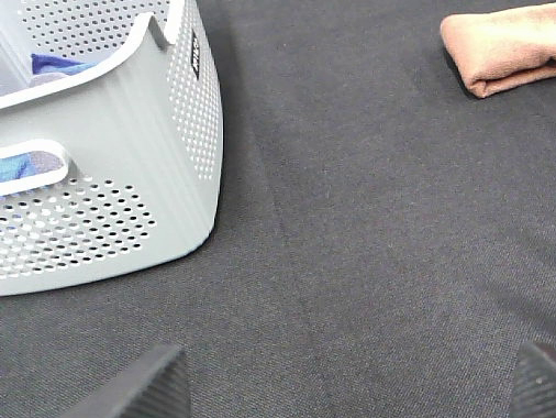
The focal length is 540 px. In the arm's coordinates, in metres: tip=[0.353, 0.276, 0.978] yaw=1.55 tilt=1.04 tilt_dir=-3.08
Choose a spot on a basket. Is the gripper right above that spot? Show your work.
Basket: at (100, 164)
Where the gripper would land: below the picture
Gap right in the picture ≈ -0.180 m
Gap up in the picture ≈ 0.215 m
Picture right, in the arm's axes = (cos(yaw), sin(yaw)) = (cos(1.55), sin(1.55)) = (0.021, 1.000)
Picture up, in the arm's axes = (-sin(yaw), cos(yaw)) = (-1.000, 0.021)
Move = gap right × picture right + gap up × picture up = -0.180 × (0.021, 1.000) + 0.215 × (-1.000, 0.021) = (-0.219, -0.175) m
Goal = tip + move = (0.353, 0.276) + (-0.219, -0.175) = (0.134, 0.101) m
Distance to move = √((-0.219)² + (-0.175)²) = 0.280 m
Lined up (within 0.02 m)? 0.280 ≥ 0.02, so no
